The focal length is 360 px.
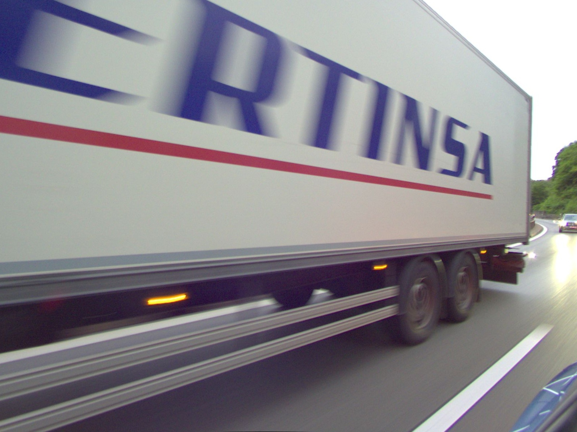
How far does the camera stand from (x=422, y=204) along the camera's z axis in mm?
4192

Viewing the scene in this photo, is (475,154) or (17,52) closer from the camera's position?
(17,52)

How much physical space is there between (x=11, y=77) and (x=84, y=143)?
1.24 ft

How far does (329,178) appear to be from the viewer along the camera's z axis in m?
3.04

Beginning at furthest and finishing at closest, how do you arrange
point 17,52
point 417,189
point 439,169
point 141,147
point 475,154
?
1. point 475,154
2. point 439,169
3. point 417,189
4. point 141,147
5. point 17,52

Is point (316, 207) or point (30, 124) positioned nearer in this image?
point (30, 124)

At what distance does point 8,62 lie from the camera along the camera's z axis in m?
1.45

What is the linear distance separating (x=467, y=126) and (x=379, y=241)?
2746 millimetres

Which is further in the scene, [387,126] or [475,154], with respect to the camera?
[475,154]

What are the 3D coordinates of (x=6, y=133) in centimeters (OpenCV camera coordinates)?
(-122, -34, 147)

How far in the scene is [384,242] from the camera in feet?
11.4

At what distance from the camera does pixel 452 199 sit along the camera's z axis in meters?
4.77

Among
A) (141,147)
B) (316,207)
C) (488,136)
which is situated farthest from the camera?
(488,136)

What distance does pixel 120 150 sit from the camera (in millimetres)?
1802

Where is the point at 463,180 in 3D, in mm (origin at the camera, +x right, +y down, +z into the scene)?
(2372, -466, 5013)

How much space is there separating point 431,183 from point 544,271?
794cm

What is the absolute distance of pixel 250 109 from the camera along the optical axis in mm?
2418

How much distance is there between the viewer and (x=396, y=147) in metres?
3.77

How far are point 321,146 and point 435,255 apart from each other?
8.72ft

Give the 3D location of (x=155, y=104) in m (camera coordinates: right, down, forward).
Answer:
(-0.74, -0.60, 1.94)

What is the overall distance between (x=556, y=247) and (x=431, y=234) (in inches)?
682

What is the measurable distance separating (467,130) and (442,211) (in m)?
1.34

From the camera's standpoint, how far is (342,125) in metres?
3.12
